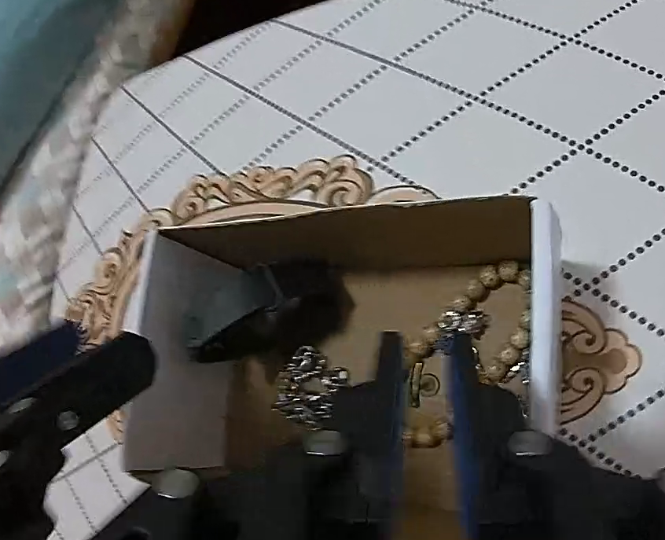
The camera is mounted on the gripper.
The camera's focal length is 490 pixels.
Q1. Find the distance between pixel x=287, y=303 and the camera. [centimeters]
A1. Roughly 21.0 cm from the viewpoint.

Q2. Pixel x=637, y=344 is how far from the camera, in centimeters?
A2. That's 16.7 cm.

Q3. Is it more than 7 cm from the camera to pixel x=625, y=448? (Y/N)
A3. Y

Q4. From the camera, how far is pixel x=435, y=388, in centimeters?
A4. Looks like 20.3 cm.

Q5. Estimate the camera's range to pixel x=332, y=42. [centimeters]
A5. Its depth is about 29.2 cm.

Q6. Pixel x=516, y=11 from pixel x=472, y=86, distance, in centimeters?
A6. I get 5.7 cm.

